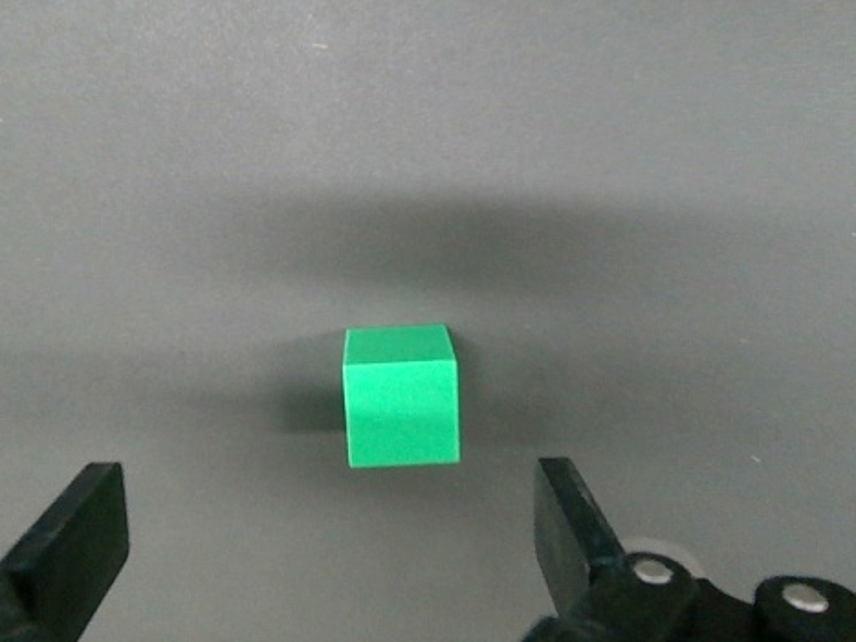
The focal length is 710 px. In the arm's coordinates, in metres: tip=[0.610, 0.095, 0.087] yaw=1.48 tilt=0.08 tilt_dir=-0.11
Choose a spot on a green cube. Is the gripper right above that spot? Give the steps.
Green cube: pixel (402, 367)
Going straight down, the gripper lands at: (344, 411)
Error right in the picture ≈ 0.018 m
Error up in the picture ≈ 0.014 m
Picture right, in the arm's axes = (cos(yaw), sin(yaw)) = (cos(1.48), sin(1.48)) = (0.091, 0.996)
Picture up, in the arm's axes = (-sin(yaw), cos(yaw)) = (-0.996, 0.091)
Move = error right * picture right + error up * picture up = 0.018 * (0.091, 0.996) + 0.014 * (-0.996, 0.091) = (-0.012, 0.019) m
New position = tip + move = (0.610, 0.095) + (-0.012, 0.019) = (0.598, 0.114) m
Length of the move = sqrt((-0.012)^2 + 0.019^2) = 0.022 m
Lined up (within 0.02 m)? 0.022 >= 0.02, so no
